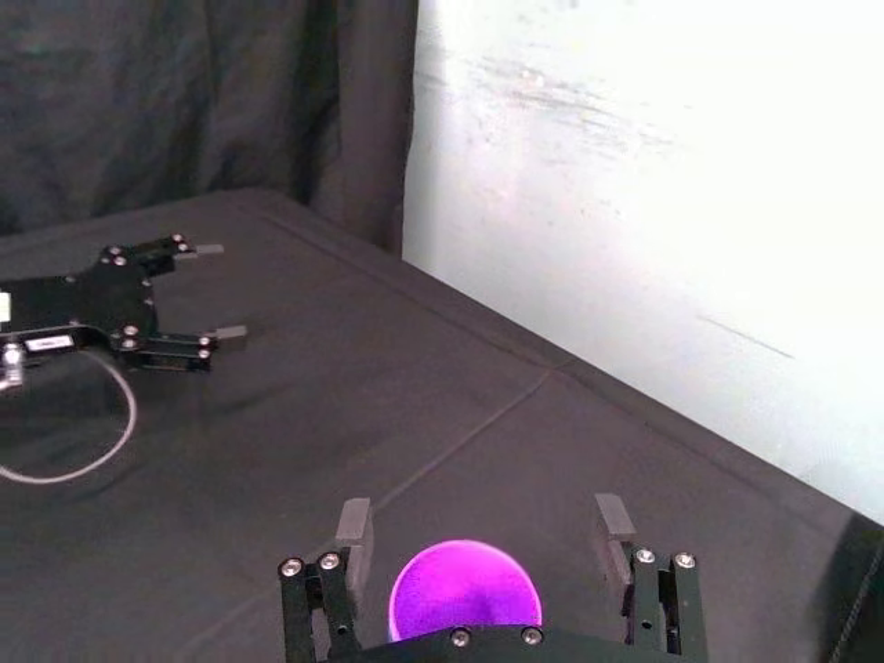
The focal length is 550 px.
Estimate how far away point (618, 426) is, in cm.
46.2
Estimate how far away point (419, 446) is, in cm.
42.8
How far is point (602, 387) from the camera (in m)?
0.501
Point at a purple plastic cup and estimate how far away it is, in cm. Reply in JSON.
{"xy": [459, 583], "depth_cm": 27.1}
